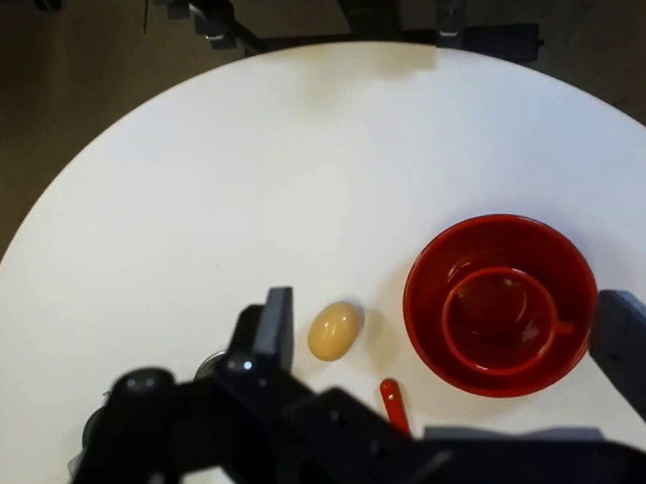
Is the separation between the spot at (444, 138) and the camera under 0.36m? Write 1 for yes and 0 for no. 0
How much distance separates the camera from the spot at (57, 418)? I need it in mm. That's 642mm.
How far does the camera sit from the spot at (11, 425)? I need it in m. Looks like 0.658m.
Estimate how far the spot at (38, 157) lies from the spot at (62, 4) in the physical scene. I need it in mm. Roughly 401mm.
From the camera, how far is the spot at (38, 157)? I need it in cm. That's 150.1cm.
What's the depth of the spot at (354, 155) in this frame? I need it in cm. The camera is 53.3cm from the spot at (354, 155).
